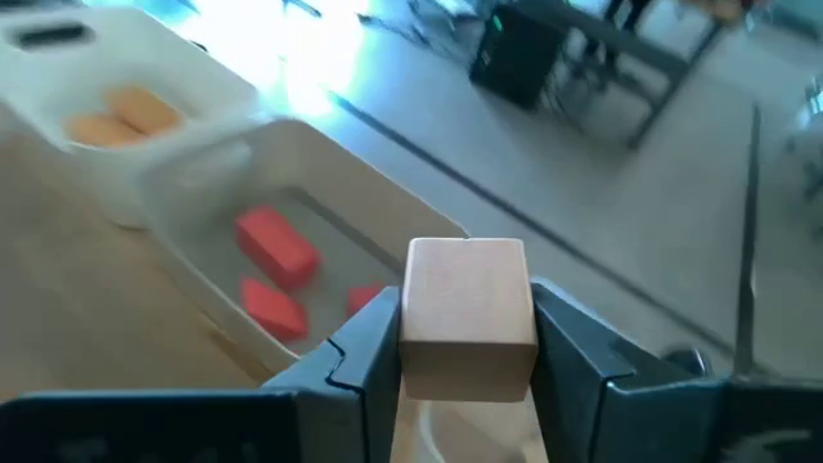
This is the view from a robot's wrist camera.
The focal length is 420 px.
If you faced the camera, which of your ears, right or left, would be nearer to the red block at (278, 250)? Right
If the red block at (278, 250) slid into the pale wooden cube at (467, 320), which way would the pale wooden cube at (467, 320) get knocked from the camera's view, right or left? Right
Which wording, closer to or farther from, turns 'the pale wooden cube at (467, 320) is ___ the lens than the red block at (278, 250)' into an incorrect statement? Farther from
A robot reported the pale wooden cube at (467, 320) as the more distant object compared with the red block at (278, 250). Was that report accurate? No
